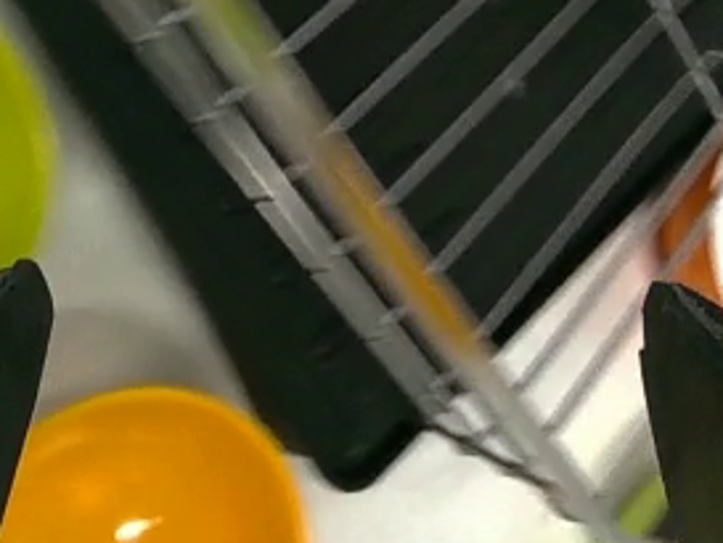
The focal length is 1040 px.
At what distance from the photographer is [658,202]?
475 mm

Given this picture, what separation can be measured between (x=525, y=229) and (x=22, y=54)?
196mm

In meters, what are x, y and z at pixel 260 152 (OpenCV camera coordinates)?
(-0.030, -0.037, 0.315)

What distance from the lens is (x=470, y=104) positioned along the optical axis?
15.52 inches

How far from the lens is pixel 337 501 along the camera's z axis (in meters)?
0.399

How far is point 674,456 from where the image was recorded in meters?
0.133

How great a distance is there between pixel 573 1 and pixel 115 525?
0.261 m

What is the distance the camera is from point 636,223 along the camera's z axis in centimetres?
48.5

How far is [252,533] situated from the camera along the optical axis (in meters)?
0.336

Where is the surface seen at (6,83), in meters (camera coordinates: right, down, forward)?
(-0.099, -0.053, 0.288)

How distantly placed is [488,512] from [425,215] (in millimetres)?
138

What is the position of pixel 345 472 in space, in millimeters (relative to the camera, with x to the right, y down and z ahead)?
(-5, 68, 363)

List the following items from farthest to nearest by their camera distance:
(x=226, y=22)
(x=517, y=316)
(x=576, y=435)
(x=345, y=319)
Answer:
(x=576, y=435) → (x=517, y=316) → (x=345, y=319) → (x=226, y=22)

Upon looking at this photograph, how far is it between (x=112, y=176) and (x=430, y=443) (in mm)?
169

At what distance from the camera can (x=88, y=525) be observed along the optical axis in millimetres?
328

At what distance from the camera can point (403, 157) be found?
379mm

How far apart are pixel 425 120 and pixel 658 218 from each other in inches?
6.10

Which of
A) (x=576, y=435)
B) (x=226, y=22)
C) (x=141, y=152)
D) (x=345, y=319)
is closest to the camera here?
(x=226, y=22)

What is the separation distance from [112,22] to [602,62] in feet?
0.667

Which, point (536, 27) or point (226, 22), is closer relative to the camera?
point (226, 22)

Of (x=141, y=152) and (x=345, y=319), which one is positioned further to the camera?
(x=345, y=319)

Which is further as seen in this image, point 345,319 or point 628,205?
point 628,205

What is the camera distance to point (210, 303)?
0.334 m
